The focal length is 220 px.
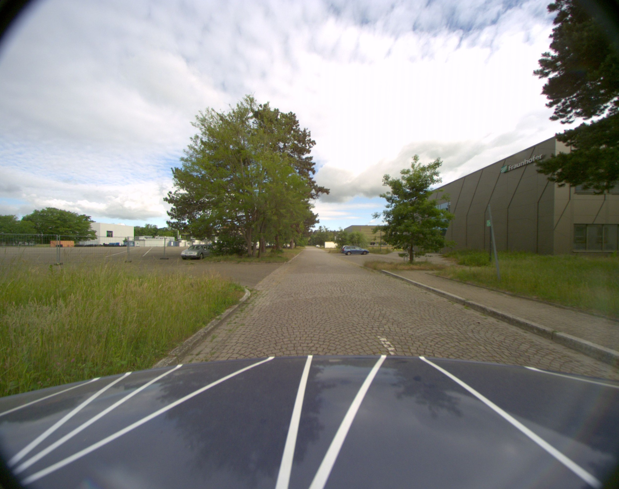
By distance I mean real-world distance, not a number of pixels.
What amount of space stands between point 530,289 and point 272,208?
1363cm

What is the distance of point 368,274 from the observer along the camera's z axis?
40.7 ft

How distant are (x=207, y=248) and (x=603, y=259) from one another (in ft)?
105

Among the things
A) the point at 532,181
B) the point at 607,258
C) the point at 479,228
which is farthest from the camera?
the point at 479,228

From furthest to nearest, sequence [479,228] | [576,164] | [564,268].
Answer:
[479,228] → [564,268] → [576,164]

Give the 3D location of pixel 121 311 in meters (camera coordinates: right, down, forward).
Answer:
(-3.03, 1.04, 3.49)

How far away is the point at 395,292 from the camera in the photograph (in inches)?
309

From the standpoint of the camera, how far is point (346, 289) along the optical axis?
7.92 metres

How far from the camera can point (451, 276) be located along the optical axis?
32.4 ft

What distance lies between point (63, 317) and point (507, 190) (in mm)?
29601

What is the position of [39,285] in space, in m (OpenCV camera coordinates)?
(-4.46, 0.64, 3.57)

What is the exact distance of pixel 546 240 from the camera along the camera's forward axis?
1771 centimetres

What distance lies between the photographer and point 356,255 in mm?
34609

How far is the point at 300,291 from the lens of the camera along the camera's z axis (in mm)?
7738

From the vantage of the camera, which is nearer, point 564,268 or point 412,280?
point 412,280

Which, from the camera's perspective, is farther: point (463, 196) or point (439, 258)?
point (463, 196)

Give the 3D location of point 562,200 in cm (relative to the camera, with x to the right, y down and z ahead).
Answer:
(1979, -367, 1712)

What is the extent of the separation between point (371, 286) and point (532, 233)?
19692mm

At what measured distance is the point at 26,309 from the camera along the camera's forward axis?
336 cm

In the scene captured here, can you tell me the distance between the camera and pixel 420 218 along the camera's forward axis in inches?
548

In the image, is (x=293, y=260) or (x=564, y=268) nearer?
(x=564, y=268)

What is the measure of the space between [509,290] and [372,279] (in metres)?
4.92

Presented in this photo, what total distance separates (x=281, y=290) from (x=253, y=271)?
5753 mm
